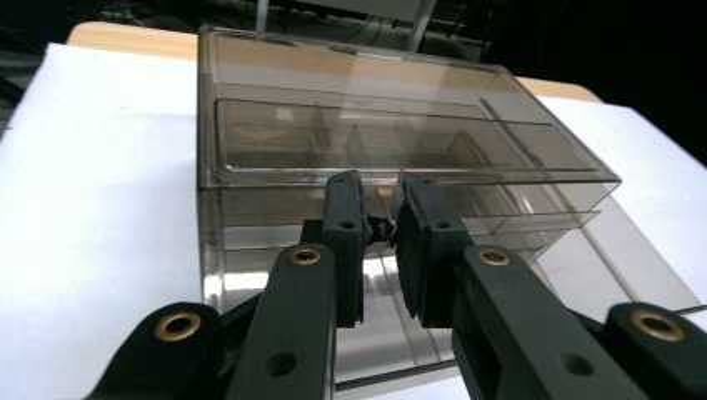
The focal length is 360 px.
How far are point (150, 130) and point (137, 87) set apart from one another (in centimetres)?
6.0

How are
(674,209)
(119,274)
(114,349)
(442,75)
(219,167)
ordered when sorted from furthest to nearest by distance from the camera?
(674,209) → (442,75) → (119,274) → (114,349) → (219,167)

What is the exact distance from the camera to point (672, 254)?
36.0 centimetres

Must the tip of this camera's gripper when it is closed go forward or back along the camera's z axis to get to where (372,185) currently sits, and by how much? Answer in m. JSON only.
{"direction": "forward", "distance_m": 0.047}

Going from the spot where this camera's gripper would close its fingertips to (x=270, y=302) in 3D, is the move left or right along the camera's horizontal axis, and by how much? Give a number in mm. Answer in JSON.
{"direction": "left", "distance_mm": 24}

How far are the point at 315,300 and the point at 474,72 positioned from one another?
27.6cm

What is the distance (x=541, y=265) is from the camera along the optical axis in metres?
0.30

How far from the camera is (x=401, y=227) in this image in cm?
10.0

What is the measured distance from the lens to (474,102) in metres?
0.31

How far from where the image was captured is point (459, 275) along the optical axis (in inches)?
3.05

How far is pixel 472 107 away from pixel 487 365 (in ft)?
0.90

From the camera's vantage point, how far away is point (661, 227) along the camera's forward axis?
0.39 m

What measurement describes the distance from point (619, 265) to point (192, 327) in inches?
14.74

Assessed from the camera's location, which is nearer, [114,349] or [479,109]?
[114,349]

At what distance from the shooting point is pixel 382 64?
0.842ft

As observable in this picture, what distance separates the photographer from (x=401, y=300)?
238 millimetres

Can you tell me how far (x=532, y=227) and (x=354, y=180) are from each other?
0.17 meters

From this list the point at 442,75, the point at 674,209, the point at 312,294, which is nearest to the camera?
the point at 312,294

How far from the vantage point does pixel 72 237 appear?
21.1 centimetres

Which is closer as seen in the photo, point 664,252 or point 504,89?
point 504,89

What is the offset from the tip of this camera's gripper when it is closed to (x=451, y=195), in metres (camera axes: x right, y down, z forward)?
(0.039, -0.004, 0.071)

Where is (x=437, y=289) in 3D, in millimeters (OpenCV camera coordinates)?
(20, 21, 84)

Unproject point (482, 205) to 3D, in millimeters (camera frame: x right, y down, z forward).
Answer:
(70, 3, 197)

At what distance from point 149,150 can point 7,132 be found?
88 mm

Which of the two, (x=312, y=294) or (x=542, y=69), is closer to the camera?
(x=312, y=294)

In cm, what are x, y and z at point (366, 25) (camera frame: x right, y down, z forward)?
(7.5, -106.0, 218.9)

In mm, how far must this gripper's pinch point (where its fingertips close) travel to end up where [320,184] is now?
44
